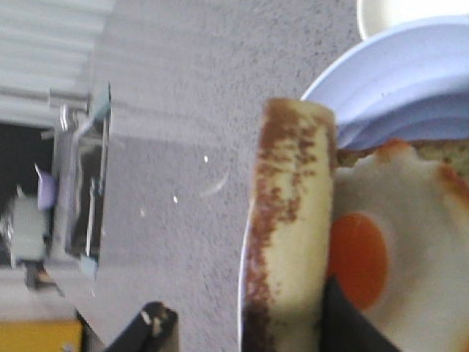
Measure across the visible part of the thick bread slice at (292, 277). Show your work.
True span: about 1.9 cm
Edge pixels: (241, 273), (324, 281)
Span in the image = sqrt((324 - 241)^2 + (281 - 273)^2) = 83 px
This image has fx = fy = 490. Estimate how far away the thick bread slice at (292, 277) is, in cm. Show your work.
Depth = focal length * true span / span in the image = 490 * 1.9 / 83 = 11.2 cm
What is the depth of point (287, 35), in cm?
32.8
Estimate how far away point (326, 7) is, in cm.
28.8
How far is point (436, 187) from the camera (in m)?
0.167
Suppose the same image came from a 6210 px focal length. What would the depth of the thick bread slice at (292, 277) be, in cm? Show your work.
Depth = focal length * true span / span in the image = 6210 * 1.9 / 83 = 142.2 cm
